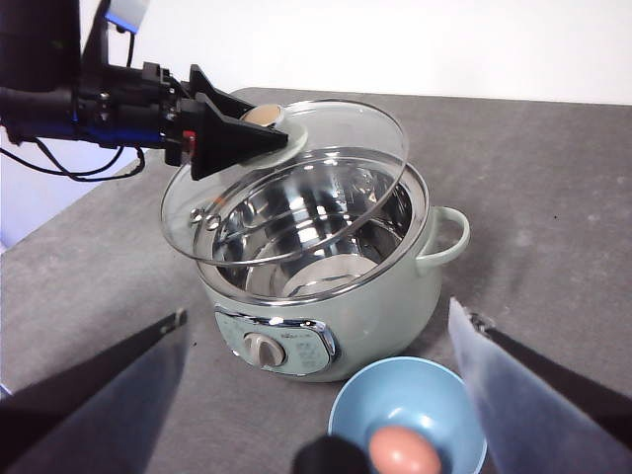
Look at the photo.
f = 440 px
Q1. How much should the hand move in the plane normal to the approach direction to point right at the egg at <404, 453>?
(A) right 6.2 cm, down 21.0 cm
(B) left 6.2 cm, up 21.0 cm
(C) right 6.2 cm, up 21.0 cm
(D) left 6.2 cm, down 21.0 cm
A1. A

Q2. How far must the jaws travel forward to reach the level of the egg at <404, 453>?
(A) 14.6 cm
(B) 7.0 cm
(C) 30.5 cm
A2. A

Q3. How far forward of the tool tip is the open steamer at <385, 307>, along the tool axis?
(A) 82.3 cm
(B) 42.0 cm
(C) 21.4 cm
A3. C

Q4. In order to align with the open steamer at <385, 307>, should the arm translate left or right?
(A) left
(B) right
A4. B

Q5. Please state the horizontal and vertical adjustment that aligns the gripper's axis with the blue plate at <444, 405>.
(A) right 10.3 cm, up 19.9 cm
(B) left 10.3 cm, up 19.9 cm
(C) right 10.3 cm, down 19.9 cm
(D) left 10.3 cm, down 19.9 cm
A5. C

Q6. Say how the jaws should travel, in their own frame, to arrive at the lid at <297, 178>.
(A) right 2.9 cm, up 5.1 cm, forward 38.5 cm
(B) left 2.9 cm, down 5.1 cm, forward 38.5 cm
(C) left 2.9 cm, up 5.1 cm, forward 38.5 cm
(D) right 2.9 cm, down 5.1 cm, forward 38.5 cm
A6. B

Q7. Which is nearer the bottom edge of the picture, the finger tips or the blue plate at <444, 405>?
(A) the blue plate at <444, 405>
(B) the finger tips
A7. A

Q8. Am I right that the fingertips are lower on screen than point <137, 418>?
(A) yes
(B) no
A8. B

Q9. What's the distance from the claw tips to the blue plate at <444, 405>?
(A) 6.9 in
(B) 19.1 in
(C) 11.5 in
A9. C

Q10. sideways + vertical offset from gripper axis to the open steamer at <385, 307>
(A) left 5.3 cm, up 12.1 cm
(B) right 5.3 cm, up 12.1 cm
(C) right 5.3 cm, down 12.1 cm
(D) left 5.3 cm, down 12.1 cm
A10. C

